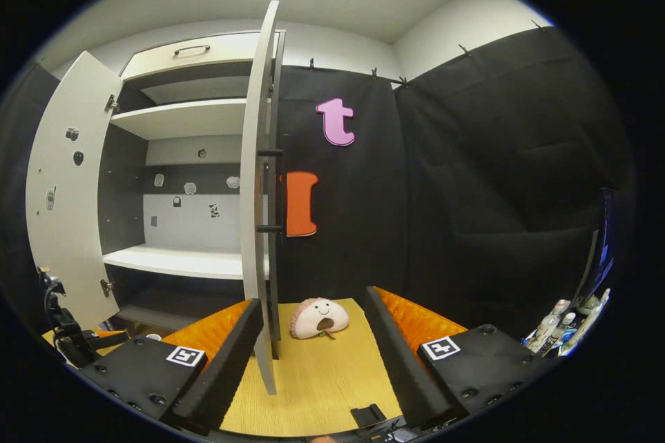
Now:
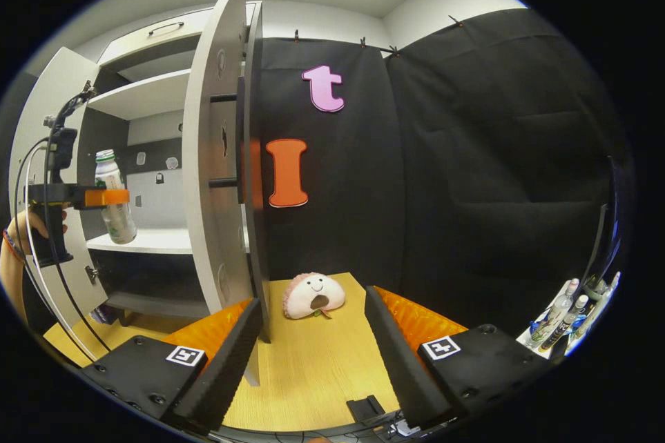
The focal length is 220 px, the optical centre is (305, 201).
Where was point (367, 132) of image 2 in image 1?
[375, 165]
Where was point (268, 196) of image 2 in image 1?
[280, 225]
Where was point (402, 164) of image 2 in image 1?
[406, 196]
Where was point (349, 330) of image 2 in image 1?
[352, 349]
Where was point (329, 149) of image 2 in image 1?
[339, 182]
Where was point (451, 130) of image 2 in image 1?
[454, 164]
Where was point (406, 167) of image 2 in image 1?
[410, 199]
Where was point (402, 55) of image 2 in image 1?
[411, 87]
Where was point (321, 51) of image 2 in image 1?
[335, 82]
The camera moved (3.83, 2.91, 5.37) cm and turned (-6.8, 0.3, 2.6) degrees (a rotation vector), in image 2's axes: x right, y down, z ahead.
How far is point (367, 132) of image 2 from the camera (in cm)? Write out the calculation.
In image 1: (375, 165)
Lens distortion: too large to triangulate
Estimated depth ≈ 94.7 cm
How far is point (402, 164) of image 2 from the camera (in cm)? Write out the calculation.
In image 1: (406, 196)
Lens distortion: too large to triangulate
Estimated depth ≈ 96.6 cm
